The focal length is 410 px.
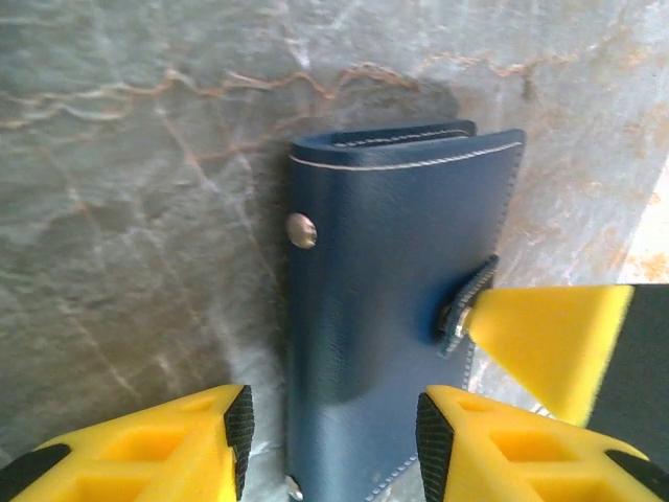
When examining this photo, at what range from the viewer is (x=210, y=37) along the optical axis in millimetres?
65

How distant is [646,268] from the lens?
0.452m

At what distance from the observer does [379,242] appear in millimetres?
85

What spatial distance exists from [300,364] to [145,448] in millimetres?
36

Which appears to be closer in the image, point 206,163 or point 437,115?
point 206,163

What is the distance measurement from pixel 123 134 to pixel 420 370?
9.6 centimetres

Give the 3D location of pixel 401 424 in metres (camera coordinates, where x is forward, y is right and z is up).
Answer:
(0.121, 0.021, -0.051)

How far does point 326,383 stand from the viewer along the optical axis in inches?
3.73

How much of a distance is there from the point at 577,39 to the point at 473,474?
0.170 meters

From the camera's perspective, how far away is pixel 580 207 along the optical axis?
0.243 m

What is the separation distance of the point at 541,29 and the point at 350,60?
92mm

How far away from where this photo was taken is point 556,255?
240 mm

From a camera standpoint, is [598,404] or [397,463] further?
[397,463]

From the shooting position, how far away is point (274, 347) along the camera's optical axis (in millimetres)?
99

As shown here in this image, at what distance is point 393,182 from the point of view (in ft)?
0.267

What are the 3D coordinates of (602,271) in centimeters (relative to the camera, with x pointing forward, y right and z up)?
(35.8, 24.0, -1.7)

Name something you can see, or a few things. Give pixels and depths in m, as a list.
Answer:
- card holder [382, 283]: 0.091 m

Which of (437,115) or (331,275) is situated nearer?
(331,275)
